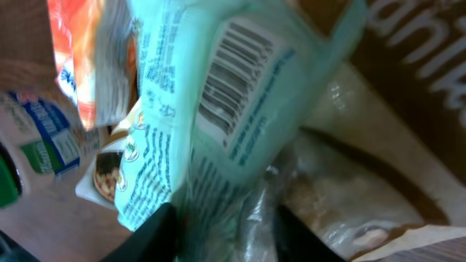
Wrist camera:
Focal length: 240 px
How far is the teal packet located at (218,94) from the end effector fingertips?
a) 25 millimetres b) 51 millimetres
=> b) 51 millimetres
